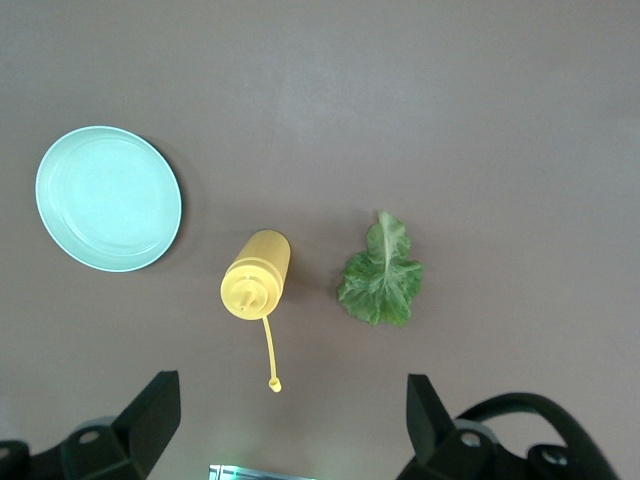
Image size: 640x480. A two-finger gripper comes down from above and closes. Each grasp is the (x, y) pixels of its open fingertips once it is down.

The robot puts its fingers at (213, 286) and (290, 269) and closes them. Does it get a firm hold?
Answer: Yes

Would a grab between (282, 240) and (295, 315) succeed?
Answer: No

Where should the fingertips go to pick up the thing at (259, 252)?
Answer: [[219, 266], [288, 301]]

